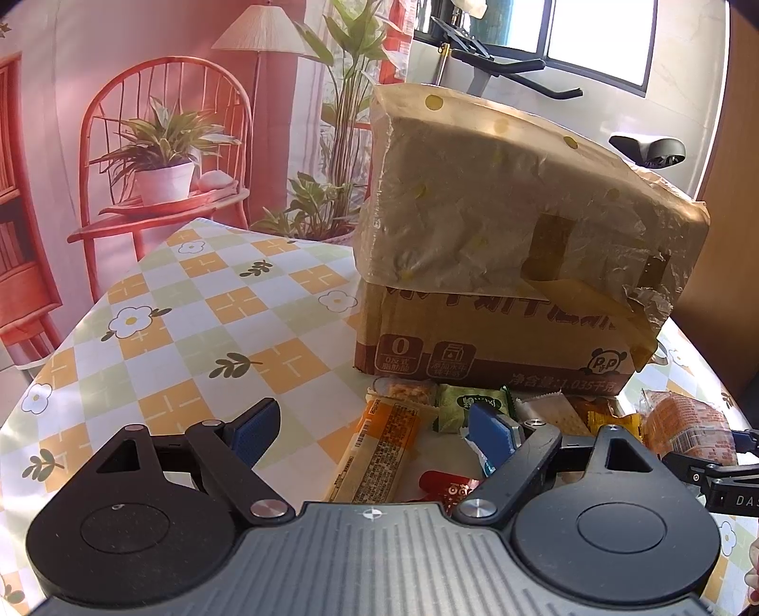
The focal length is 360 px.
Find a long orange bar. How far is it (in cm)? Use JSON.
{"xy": [380, 450], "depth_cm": 21.8}
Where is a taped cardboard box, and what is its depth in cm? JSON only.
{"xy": [513, 266], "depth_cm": 23.0}
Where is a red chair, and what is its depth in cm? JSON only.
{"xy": [172, 208], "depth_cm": 68.1}
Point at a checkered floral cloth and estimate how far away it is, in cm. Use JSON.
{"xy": [199, 303], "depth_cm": 36.0}
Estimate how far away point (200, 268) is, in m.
0.42
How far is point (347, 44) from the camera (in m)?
0.72
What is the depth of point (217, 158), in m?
0.69
